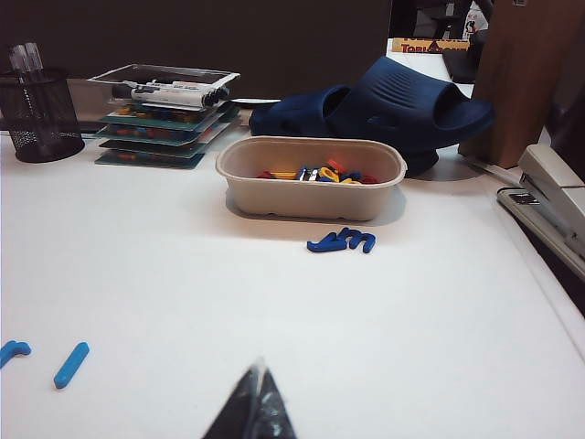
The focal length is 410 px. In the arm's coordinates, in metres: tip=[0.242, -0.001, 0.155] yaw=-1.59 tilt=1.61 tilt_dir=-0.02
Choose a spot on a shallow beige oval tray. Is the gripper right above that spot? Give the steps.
Shallow beige oval tray: at (310, 198)
Spot straight below the gripper: below the image
Gap right in the image ≈ 0.013 m
Gap up in the image ≈ 0.291 m
Image right, in the arm's axes = (cos(yaw), sin(yaw)) = (cos(-1.59), sin(-1.59)) = (-0.019, -1.000)
Image up, in the arm's axes = (-sin(yaw), cos(yaw)) = (1.000, -0.019)
Move = gap right · image right + gap up · image up = 0.013 · (-0.019, -1.000) + 0.291 · (1.000, -0.019) = (0.291, -0.019) m
New position = tip + move = (0.242, -0.001) + (0.291, -0.019) = (0.533, -0.020) m
Length of the move = √(0.291² + (-0.019)²) = 0.292 m
Lined up (within 0.02 m)? 0.292 ≥ 0.02, so no
